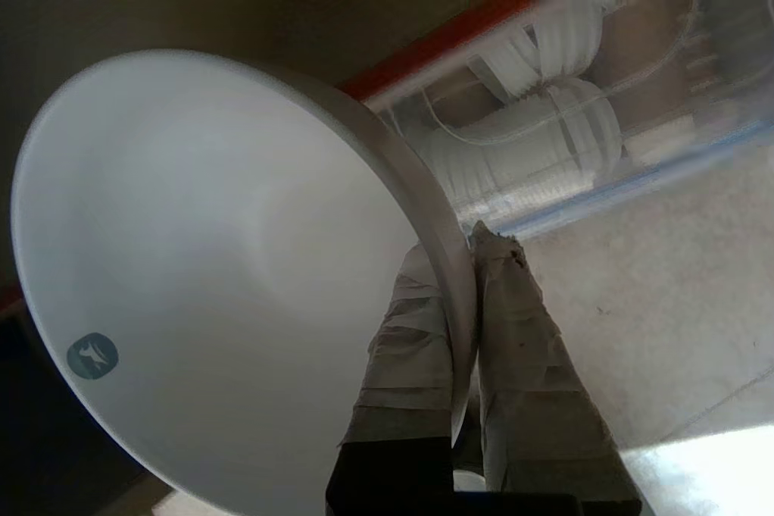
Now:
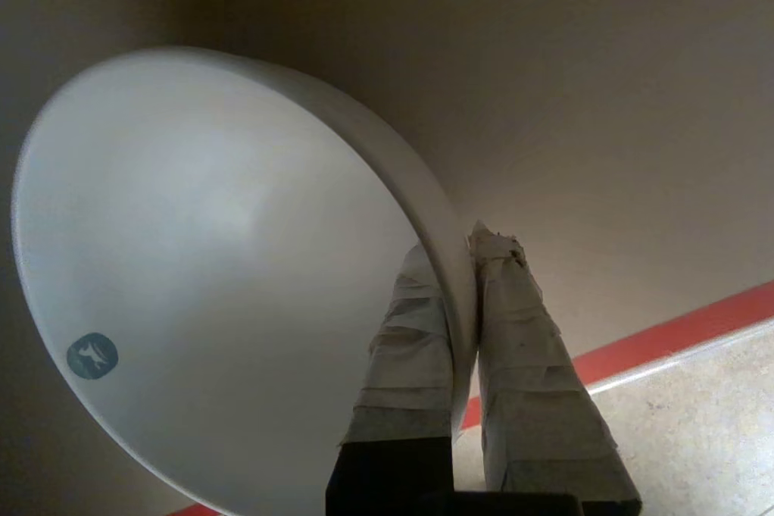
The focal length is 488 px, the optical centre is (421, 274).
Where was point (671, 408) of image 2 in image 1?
[619, 315]
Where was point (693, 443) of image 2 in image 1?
[635, 351]
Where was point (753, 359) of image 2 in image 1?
[703, 269]
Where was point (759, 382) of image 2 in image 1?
[705, 292]
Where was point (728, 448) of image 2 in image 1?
[667, 358]
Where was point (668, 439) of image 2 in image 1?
[613, 346]
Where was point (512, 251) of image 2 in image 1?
on the gripper
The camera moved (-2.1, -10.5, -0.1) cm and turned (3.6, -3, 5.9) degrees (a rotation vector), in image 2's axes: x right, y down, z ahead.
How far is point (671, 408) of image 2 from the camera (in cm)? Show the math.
In image 1: (619, 315)
Lens distortion: small
With the camera's turn undone = (619, 315) rotated by (-3.6, 3, -5.9) degrees = (656, 325)
Parallax in y = 325 - 408 = -83 px
Pixels from centre = 325 - 274 = 51 px
Depth = (focal length × move down - pixels from centre × move ahead) / parallax = (488 × (-10.5) - 51 × (-0.1)) / (-83) = (-5124 - (-5.1)) / (-83) = -5118.9 / (-83) = 61.7 cm
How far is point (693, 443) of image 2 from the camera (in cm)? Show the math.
In image 1: (635, 351)
Lens distortion: small
With the camera's turn undone = (635, 351) rotated by (-3.6, 3, -5.9) degrees = (677, 360)
Parallax in y = 360 - 443 = -83 px
Pixels from centre = 360 - 274 = 86 px
Depth = (focal length × move down - pixels from centre × move ahead) / parallax = (488 × (-10.5) - 86 × (-0.1)) / (-83) = (-5124 - (-8.6)) / (-83) = -5115.4 / (-83) = 61.6 cm
